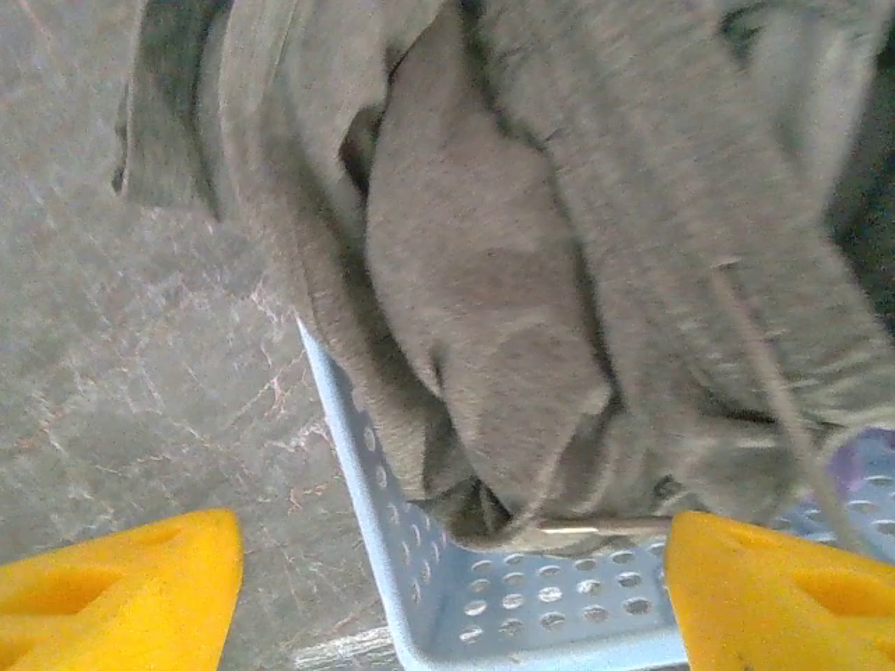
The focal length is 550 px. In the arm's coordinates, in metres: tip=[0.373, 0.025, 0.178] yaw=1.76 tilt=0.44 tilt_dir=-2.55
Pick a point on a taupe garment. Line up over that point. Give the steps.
Taupe garment: pixel (518, 280)
Going straight down, the gripper lands at: (498, 436)
Error right in the image ~ 0.006 m
Error up in the image ~ 0.047 m
Image right, in the arm's axes = (cos(yaw), sin(yaw)) = (cos(1.76), sin(1.76)) = (-0.188, 0.982)
Image up, in the arm's axes = (-sin(yaw), cos(yaw)) = (-0.982, -0.188)
Move = error right * image right + error up * image up = 0.006 * (-0.188, 0.982) + 0.047 * (-0.982, -0.188) = (-0.047, -0.003) m
Target = tip + move = (0.373, 0.025) + (-0.047, -0.003) = (0.326, 0.022) m
Length of the move = sqrt((-0.047)**2 + (-0.003)**2) = 0.047 m
Lined up already (within 0.02 m)? 0.047 >= 0.02, so no
